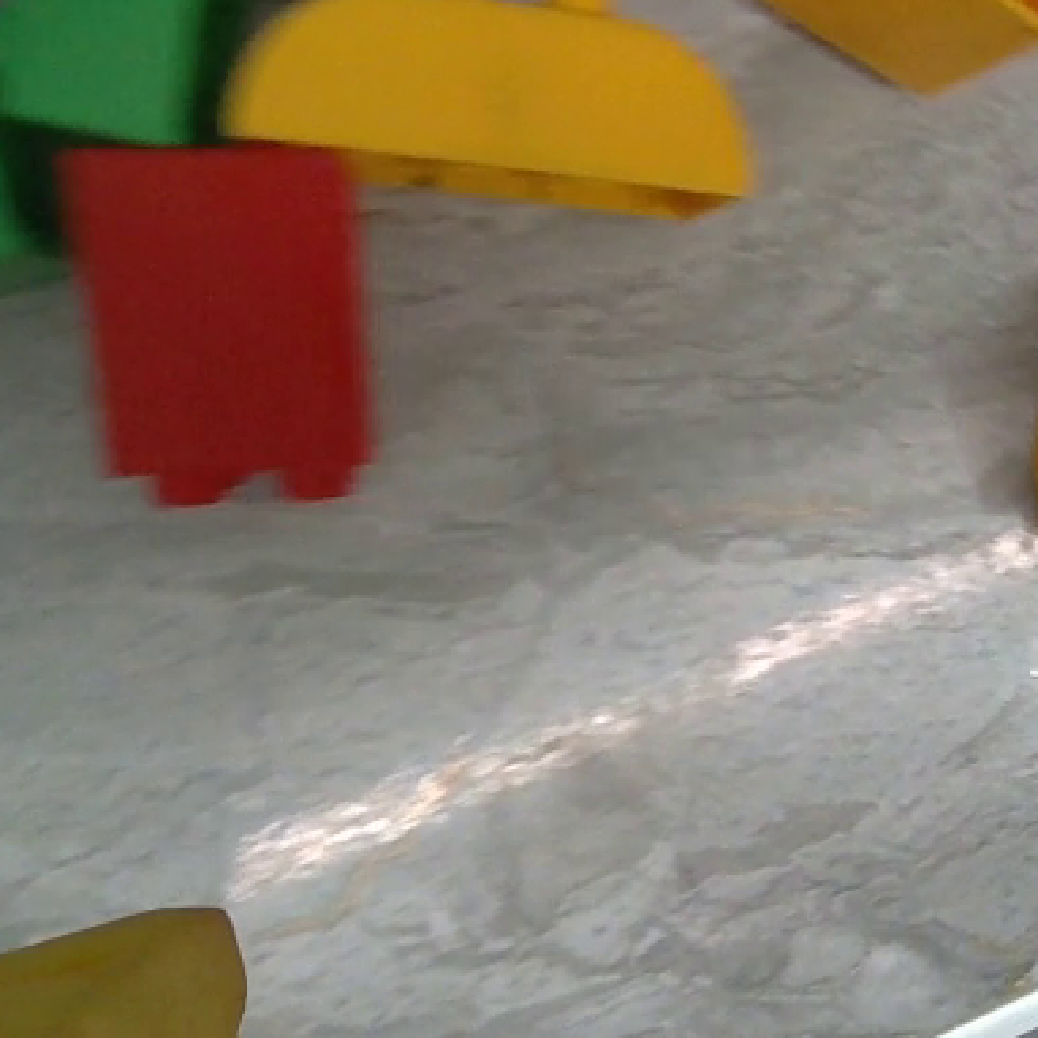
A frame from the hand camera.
Give me a length estimate for the orange curved lego located at (455,88). A rough figure will do.
59mm.
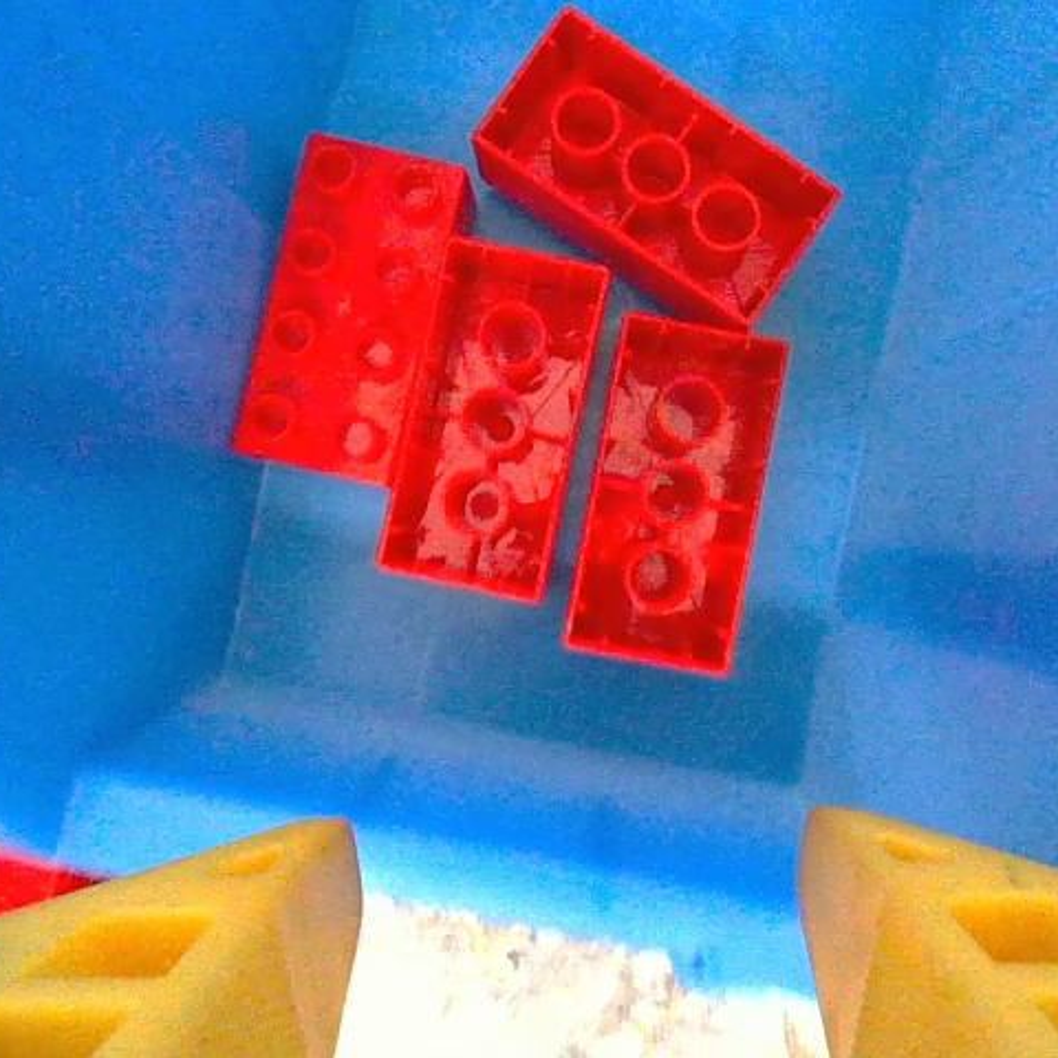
Give me a length estimate for the red cube lego located at (497,402). A rough figure will do.
64mm.
